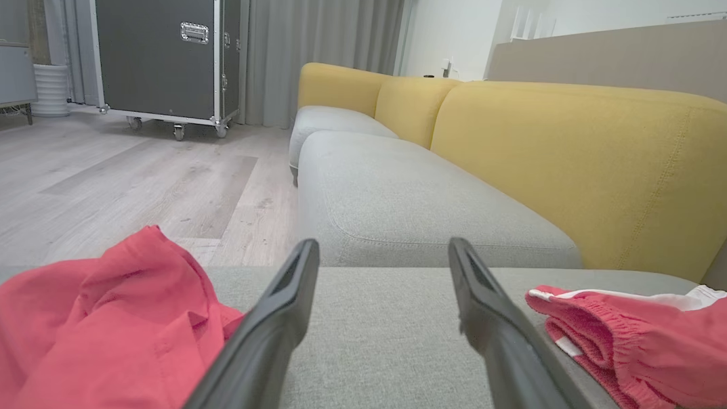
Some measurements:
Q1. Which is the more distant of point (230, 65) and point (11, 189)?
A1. point (230, 65)

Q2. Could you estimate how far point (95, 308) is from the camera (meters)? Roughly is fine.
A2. around 0.2 meters

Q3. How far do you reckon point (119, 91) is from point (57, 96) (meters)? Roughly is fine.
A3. around 0.7 meters

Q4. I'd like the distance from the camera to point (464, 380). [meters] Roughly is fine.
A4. around 0.2 meters

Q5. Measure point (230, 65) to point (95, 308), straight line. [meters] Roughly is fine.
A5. around 2.7 meters

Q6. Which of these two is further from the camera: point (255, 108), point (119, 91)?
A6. point (255, 108)

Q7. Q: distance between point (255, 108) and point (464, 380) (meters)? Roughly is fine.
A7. around 3.4 meters

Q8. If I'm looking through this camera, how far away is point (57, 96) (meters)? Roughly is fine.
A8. around 2.4 meters

